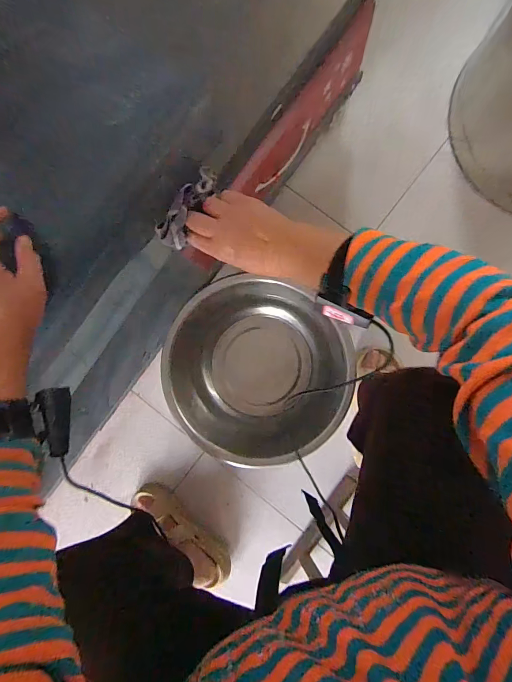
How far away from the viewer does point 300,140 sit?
623 mm

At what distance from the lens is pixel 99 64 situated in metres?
0.549

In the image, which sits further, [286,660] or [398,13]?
[398,13]

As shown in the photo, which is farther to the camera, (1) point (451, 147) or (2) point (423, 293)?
(1) point (451, 147)

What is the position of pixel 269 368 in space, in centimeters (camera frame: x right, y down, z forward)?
(3.0, 6.2, 80.3)

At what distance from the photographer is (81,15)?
1.673ft

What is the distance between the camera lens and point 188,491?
0.821m

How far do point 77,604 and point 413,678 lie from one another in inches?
21.37

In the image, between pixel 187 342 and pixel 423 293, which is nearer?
pixel 423 293

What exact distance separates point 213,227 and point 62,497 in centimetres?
56.2

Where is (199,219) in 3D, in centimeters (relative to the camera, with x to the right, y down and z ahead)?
(-6.6, -14.1, 40.9)

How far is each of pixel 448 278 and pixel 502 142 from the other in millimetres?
586

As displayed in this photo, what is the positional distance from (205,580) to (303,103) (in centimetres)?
91.8

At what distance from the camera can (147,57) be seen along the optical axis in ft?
1.825

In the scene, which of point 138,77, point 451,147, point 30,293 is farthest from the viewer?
point 451,147

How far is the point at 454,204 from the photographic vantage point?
0.760m

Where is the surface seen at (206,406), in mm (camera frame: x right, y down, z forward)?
(-108, 142, 767)

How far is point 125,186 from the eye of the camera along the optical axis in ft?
2.087

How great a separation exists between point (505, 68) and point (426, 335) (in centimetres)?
61.5

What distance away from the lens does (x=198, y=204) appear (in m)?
0.415

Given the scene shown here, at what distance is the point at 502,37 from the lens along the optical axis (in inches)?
23.18

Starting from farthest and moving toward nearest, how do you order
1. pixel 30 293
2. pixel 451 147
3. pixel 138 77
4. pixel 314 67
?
pixel 451 147 → pixel 138 77 → pixel 314 67 → pixel 30 293

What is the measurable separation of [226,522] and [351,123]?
3.114 feet
